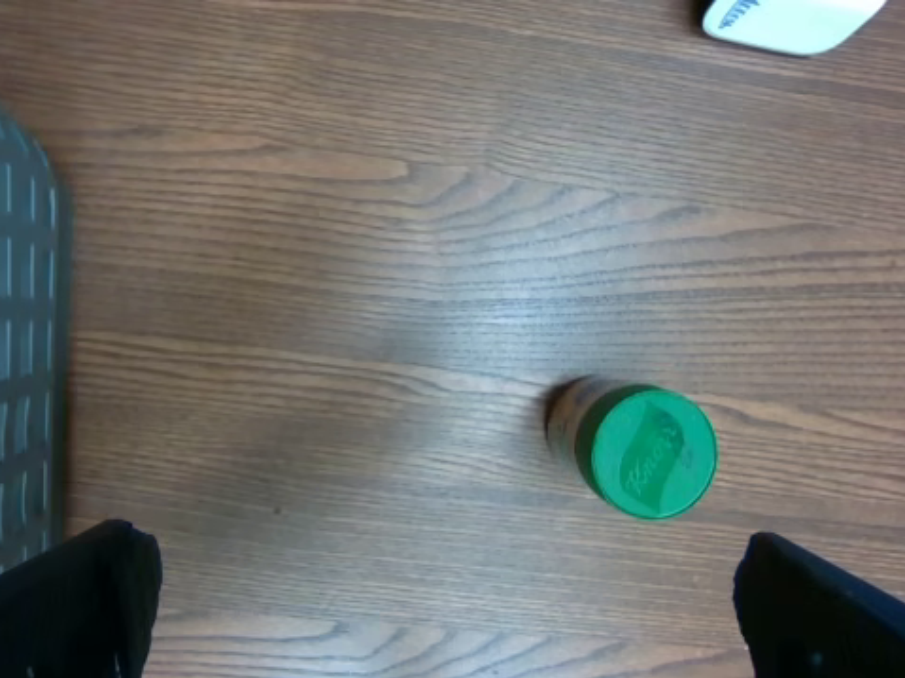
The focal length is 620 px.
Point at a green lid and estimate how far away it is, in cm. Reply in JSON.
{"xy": [656, 442], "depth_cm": 30.3}
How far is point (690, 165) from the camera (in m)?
0.386
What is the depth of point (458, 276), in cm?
37.5
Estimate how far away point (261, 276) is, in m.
0.364
